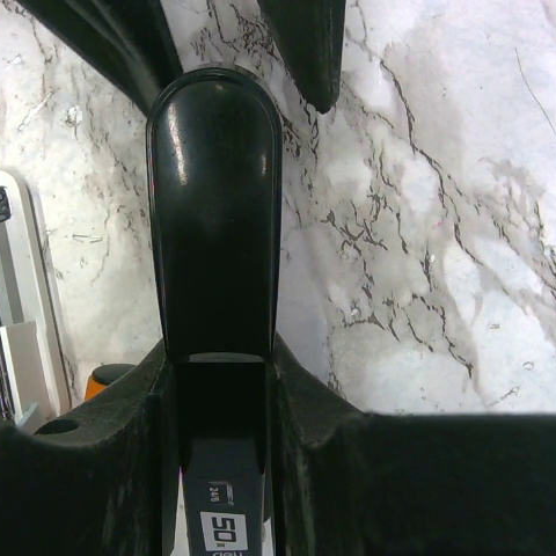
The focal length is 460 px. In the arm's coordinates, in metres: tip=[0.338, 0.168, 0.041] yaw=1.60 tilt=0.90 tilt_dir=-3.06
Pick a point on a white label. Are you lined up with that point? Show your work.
White label: at (224, 529)
Where the gripper would land if lowered straight down: (229, 340)
Error right in the picture ≈ -0.001 m
Error up in the picture ≈ -0.056 m
Picture right, in the arm's axes = (cos(yaw), sin(yaw)) = (cos(1.60), sin(1.60)) = (-0.029, 1.000)
Picture up, in the arm's axes = (-sin(yaw), cos(yaw)) = (-1.000, -0.029)
Move = error right * picture right + error up * picture up = -0.001 * (-0.029, 1.000) + (-0.056) * (-1.000, -0.029) = (0.056, 0.001) m
New position = tip + move = (0.338, 0.168) + (0.056, 0.001) = (0.394, 0.169) m
Distance to move = sqrt(0.056^2 + 0.001^2) = 0.056 m
Lined up (within 0.02 m)? 0.056 >= 0.02, so no
